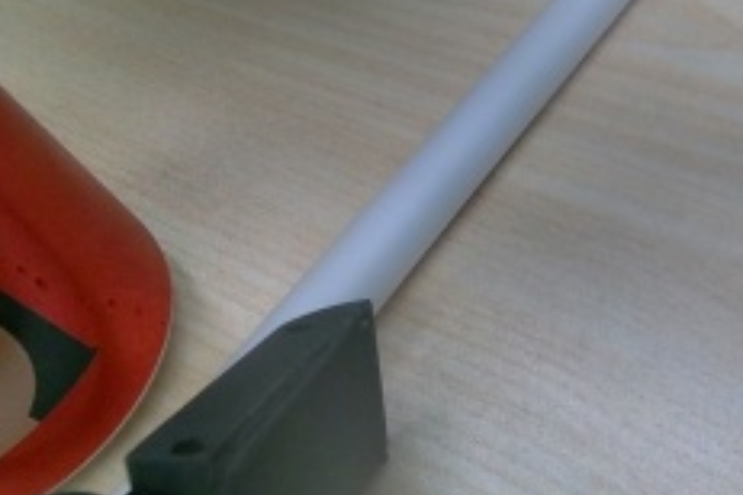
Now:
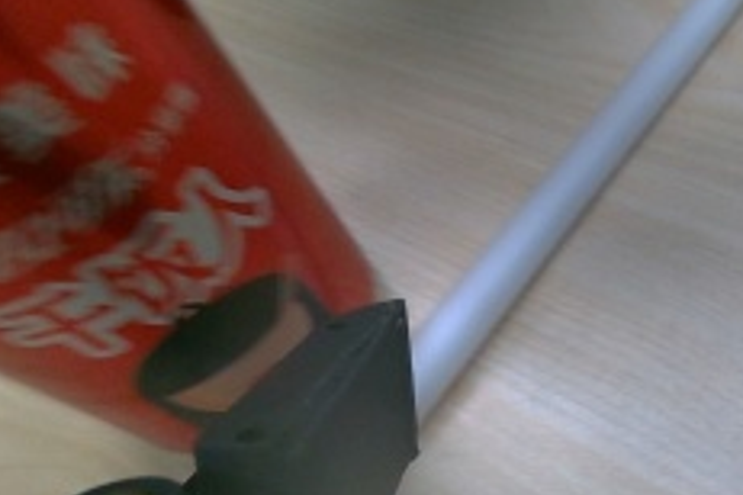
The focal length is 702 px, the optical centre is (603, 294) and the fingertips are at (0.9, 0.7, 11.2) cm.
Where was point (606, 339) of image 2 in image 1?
[493, 360]
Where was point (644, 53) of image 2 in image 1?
out of view
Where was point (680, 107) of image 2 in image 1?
[598, 63]
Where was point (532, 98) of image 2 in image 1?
[408, 52]
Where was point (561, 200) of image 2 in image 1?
[441, 179]
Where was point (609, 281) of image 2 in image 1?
[500, 283]
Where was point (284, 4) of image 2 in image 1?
out of view
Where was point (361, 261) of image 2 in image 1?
[156, 261]
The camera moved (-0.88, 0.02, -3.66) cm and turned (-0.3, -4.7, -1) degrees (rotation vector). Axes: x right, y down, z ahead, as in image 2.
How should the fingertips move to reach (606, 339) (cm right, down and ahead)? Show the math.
In image 1: (493, 360)
Lens distortion: small
Without the rotation = (493, 360) rotated by (0.3, 4.7, 1) degrees = (550, 354)
Parallax in x = 550 - 606 = -56 px
Pixels from centre = 550 - 603 = -53 px
Depth = (focal length · move right - pixels from centre · move ahead) / parallax = (702 · (-0.88) - (-53) · (-3.66)) / (-56) = (-617.76 - 193.98) / (-56) = -811.74 / (-56) = 14.5 cm
Right of the camera = (x - centre x) · depth / focal length = (606 - 603) · 14.5 / 702 = 0.1 cm
Down from the camera = (y - centre y) · depth / focal length = (339 - 294) · 14.5 / 702 = 0.9 cm
Offset = (right, down, depth) - fingertips = (0.1, 0.9, 14.5) - (0.9, 0.7, 11.2) = (-0.8, 0.2, 3.3) cm
Between the fingers? no
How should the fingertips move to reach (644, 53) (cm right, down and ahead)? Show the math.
In image 1: out of view, so can't triangulate
Estimated depth ≈ 18.5 cm
Right of the camera = (x - centre x) · depth / focal length = (644 - 603) · 18.5 / 702 = 1.1 cm
Down from the camera = (y - centre y) · depth / focal length = (53 - 294) · 18.5 / 702 = -6.4 cm
Offset = (right, down, depth) - fingertips = (1.1, -6.4, 18.5) - (0.9, 0.7, 11.2) = (0.2, -7.1, 7.3) cm
Between the fingers? no
